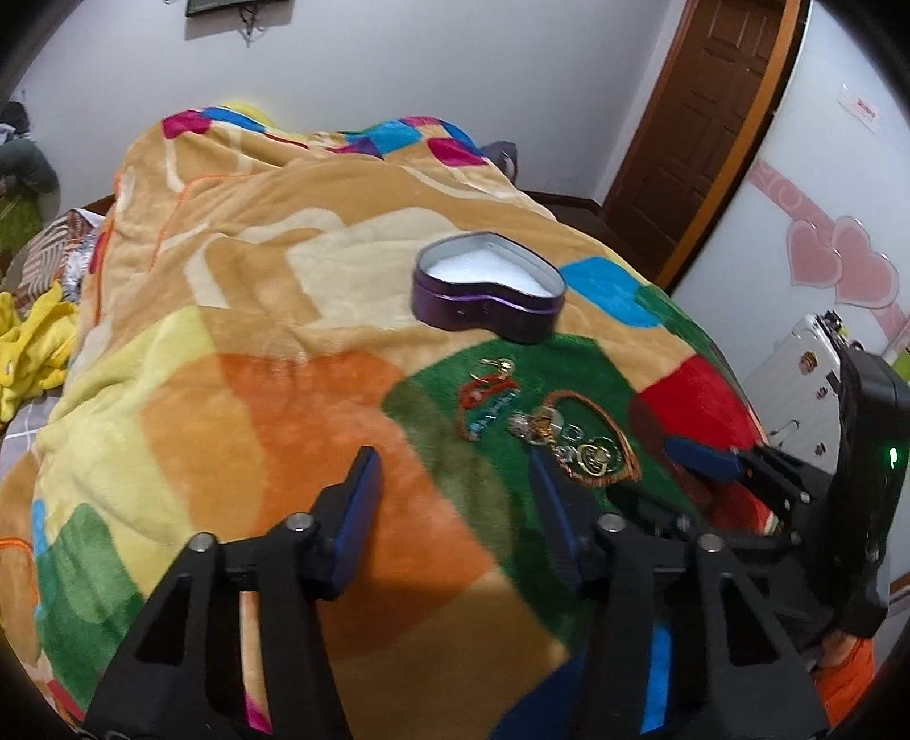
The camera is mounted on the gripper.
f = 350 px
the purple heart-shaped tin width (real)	9.5cm.
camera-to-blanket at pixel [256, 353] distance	15.8cm.
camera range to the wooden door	117.1cm.
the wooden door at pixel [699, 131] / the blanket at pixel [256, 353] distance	210.1cm.
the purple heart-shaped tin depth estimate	20.6cm.
